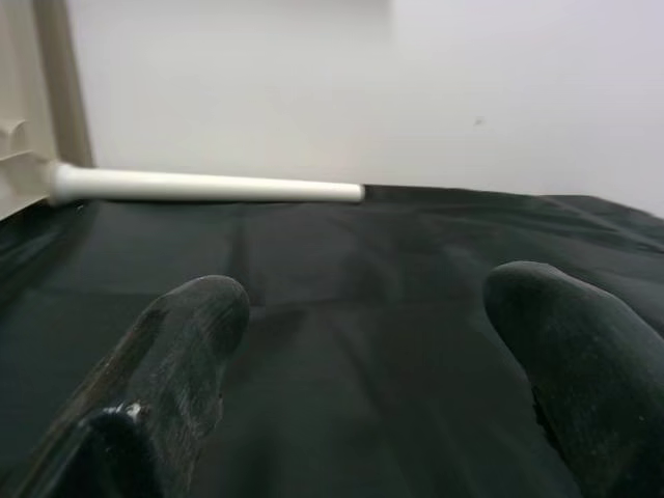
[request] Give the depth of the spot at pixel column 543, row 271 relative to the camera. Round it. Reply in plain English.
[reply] It's roughly 0.09 meters from the lens.
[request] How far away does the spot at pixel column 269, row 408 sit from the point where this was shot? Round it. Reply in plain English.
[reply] 0.19 meters, roughly.
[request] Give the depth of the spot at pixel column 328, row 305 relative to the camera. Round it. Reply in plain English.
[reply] About 0.29 meters.
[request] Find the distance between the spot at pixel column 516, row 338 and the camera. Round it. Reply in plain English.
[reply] Estimated at 0.09 meters.
